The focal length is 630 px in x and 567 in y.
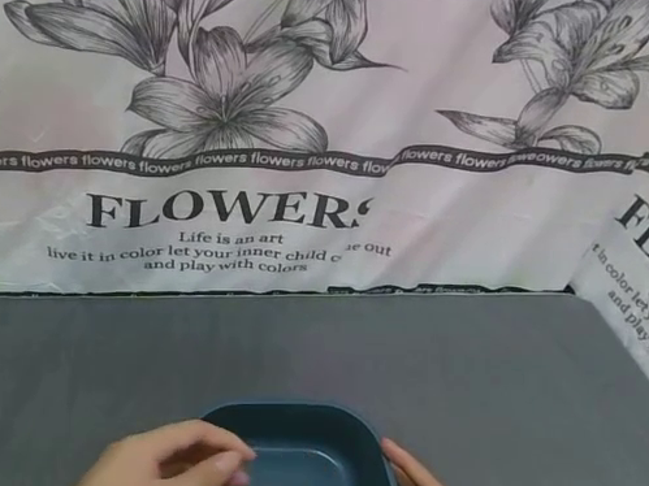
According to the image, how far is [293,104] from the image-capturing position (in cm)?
58.2

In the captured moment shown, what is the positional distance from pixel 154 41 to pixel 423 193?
12.61 inches

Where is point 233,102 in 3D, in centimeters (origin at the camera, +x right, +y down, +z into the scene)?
(-8.0, -13.7, 55.3)

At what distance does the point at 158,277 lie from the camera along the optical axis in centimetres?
67.3

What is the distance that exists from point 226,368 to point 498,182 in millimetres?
352

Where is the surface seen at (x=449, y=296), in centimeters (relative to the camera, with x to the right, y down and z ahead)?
(14.5, 7.2, 78.9)

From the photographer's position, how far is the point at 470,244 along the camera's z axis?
74.6cm

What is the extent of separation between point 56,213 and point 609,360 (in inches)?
24.21

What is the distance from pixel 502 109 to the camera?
24.80 inches

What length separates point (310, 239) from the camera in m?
0.683

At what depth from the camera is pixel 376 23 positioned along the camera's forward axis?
1.797 feet

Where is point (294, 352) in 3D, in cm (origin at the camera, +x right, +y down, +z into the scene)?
(-3.2, 12.7, 66.5)

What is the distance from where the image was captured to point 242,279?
70.2 cm

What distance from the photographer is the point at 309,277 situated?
718mm

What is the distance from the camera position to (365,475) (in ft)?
1.842

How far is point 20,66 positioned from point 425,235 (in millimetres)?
449
